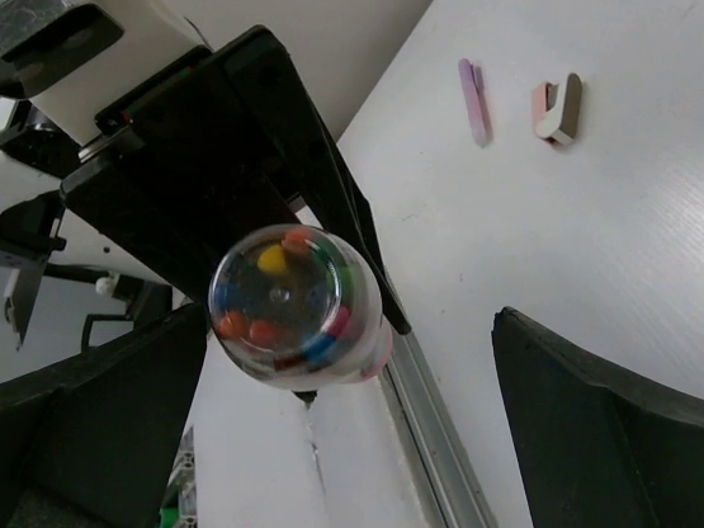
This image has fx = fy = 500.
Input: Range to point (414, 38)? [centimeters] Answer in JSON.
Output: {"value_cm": 70.7}
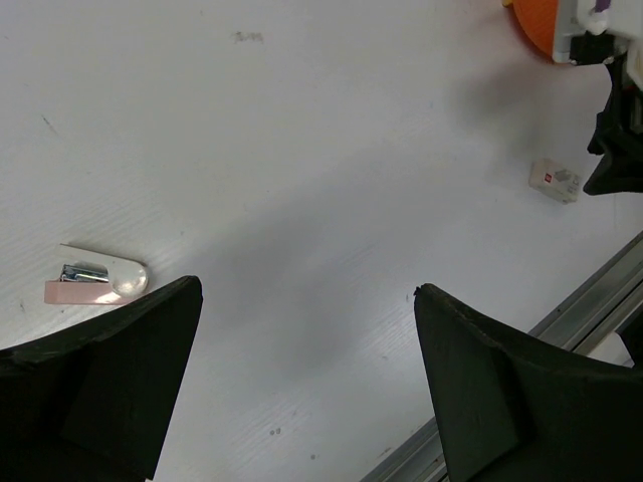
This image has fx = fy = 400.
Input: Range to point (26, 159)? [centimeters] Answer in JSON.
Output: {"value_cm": 28.4}
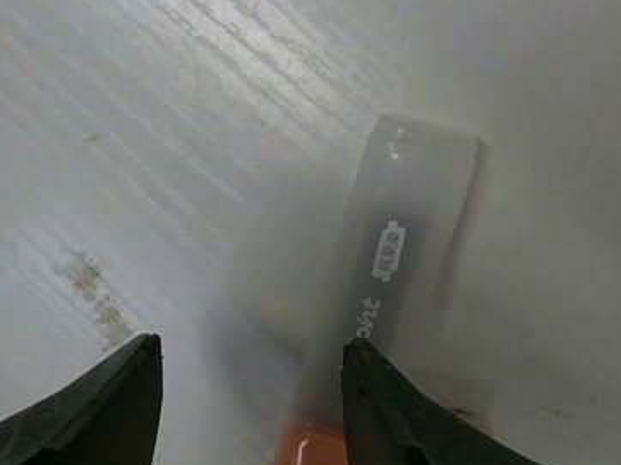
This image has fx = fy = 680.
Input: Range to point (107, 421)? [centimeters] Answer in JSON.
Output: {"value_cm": 10.1}
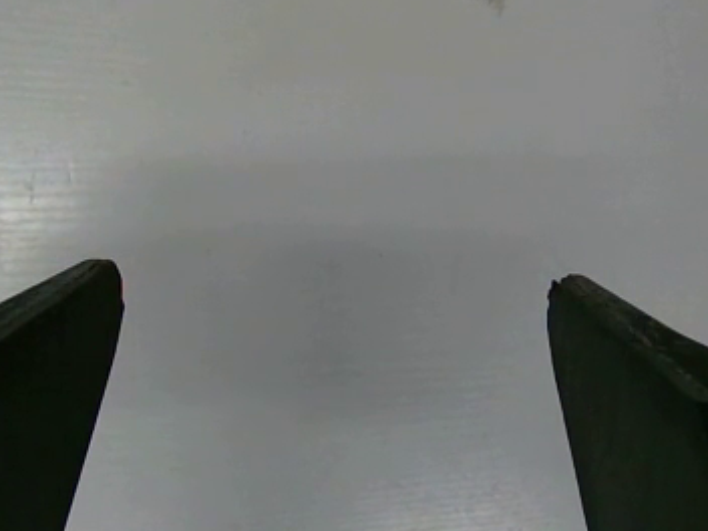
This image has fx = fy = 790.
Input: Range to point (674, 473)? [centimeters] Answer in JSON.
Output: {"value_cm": 9.1}
